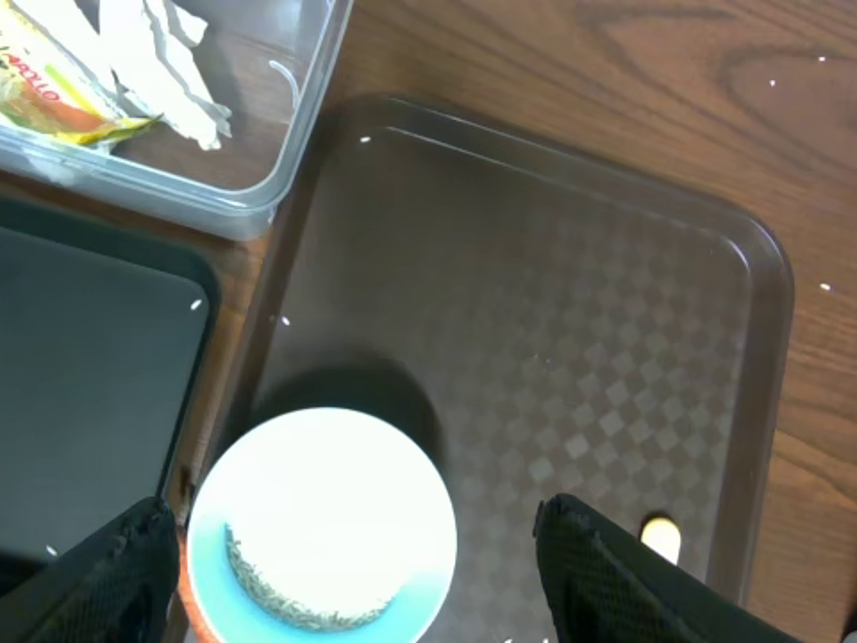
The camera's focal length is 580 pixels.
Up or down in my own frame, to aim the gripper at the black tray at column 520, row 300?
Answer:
Move down.
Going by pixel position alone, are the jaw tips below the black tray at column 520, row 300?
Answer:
Yes.
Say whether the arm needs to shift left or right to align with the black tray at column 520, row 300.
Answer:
Right.
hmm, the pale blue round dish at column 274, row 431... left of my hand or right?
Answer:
Left, no doubt.
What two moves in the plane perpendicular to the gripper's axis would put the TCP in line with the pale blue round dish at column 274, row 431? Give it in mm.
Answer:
You'd move 36 mm left and 91 mm down.
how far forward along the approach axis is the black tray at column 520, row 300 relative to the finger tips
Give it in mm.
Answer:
About 234 mm, forward only.
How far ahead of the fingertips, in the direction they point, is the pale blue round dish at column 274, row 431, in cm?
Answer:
Close to 14.8 cm.
